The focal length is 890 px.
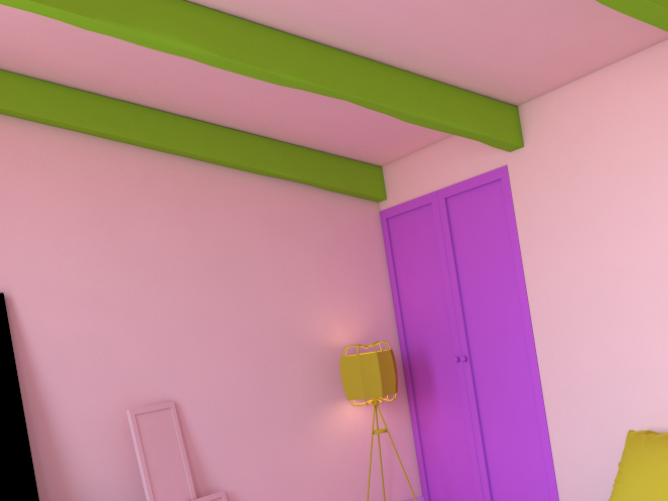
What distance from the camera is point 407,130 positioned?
6.76m

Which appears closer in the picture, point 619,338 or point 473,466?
point 619,338

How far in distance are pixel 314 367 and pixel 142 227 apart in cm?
177

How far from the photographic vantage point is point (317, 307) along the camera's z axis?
7289mm

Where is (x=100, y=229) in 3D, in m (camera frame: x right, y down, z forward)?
(-1.70, -0.15, 6.52)

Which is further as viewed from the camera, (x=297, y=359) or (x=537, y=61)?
(x=297, y=359)

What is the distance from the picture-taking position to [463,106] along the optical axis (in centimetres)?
592

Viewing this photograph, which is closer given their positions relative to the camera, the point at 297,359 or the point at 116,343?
the point at 116,343

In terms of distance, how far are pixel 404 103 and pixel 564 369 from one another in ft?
6.73

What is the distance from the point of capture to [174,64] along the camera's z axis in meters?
5.92

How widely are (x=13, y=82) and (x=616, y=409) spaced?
15.0ft

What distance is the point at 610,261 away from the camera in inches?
218

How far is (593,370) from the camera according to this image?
5.71 metres

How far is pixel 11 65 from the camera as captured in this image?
6146 mm

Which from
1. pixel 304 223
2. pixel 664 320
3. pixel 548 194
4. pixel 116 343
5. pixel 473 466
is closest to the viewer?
pixel 664 320

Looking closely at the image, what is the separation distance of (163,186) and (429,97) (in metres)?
2.21

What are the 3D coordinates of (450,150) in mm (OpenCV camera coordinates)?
(881, -748, 6817)

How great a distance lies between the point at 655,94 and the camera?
516 centimetres

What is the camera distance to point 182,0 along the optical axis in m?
5.05

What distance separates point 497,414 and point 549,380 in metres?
0.68

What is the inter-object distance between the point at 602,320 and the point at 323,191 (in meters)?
2.74

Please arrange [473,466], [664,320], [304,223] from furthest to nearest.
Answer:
[304,223] > [473,466] > [664,320]

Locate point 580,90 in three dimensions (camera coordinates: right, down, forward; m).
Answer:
(1.53, -0.99, 5.65)
